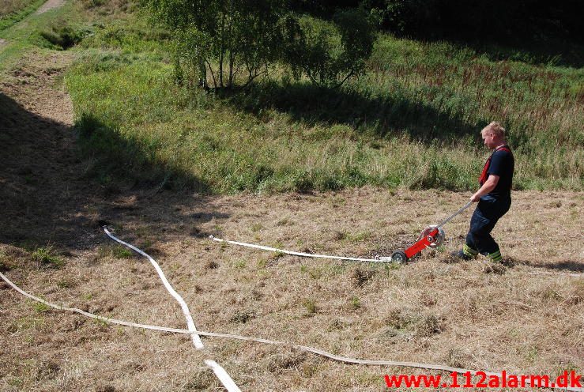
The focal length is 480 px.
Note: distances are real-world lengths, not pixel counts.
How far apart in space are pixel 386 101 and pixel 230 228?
10.0 metres

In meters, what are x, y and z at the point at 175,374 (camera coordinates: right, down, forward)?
(-1.01, 1.55, 4.14)

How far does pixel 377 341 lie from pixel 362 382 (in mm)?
669

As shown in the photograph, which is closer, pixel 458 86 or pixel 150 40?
pixel 458 86

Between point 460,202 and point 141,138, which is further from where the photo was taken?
point 141,138

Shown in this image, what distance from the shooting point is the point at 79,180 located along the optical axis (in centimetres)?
1005

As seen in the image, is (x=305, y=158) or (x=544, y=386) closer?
(x=544, y=386)

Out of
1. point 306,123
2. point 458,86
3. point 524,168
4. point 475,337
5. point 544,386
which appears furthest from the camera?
point 458,86

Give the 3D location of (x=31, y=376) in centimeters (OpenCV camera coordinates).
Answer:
(-235, 163, 428)

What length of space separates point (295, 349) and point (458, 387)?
1.45 m

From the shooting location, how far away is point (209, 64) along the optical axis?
1622 centimetres

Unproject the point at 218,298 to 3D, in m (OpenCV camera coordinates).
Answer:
(-0.87, 1.22, 5.65)

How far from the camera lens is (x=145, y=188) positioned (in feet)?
32.7

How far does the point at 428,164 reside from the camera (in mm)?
10211

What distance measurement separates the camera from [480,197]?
560 cm

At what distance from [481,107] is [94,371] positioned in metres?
15.0

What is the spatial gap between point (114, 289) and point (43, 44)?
20.8 m

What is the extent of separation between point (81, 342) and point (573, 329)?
4.74m

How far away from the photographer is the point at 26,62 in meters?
18.7

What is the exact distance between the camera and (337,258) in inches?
251

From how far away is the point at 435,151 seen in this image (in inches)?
484

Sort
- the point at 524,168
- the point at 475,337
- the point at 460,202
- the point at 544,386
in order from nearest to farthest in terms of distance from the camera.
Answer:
the point at 544,386, the point at 475,337, the point at 460,202, the point at 524,168

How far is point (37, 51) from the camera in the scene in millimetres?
21000
